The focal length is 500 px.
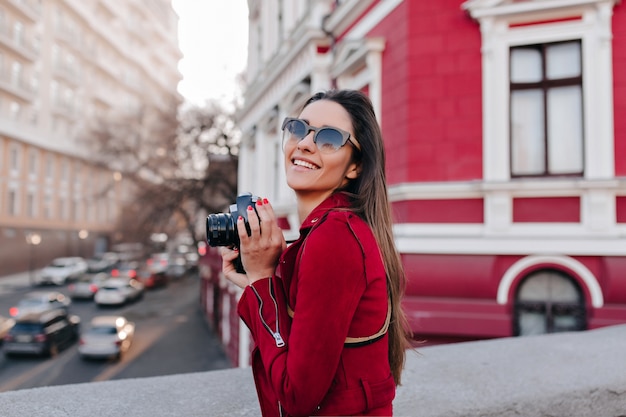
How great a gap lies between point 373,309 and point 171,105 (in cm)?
3087

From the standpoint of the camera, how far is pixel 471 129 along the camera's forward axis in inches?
254

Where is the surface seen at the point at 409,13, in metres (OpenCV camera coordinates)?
(1.29, -2.61, 6.71)

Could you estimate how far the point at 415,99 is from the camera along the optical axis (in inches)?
262

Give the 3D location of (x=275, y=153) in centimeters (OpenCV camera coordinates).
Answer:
(-102, -149, 1362)

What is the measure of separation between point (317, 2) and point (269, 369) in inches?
387

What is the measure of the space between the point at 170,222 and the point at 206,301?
5525 millimetres

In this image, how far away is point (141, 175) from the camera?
34094mm

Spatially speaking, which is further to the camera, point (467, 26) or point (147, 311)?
point (147, 311)

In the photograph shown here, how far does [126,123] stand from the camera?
36.7 m

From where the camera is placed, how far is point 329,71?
952 centimetres

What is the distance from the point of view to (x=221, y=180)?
27719mm

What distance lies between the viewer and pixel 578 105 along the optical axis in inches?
247

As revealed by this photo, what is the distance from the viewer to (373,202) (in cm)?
147

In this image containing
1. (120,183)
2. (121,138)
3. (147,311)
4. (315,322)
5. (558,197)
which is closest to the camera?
(315,322)

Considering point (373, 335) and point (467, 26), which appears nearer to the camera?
point (373, 335)

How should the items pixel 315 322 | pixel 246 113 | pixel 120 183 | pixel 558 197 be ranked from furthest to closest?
1. pixel 120 183
2. pixel 246 113
3. pixel 558 197
4. pixel 315 322

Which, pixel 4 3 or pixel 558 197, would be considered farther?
pixel 4 3

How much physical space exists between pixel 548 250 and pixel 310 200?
5374 mm

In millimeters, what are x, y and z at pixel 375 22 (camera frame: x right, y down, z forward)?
(965, -2872, 7746)

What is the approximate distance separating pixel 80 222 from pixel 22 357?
99.8 feet

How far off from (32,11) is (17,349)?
1170 inches

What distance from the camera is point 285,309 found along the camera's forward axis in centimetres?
131
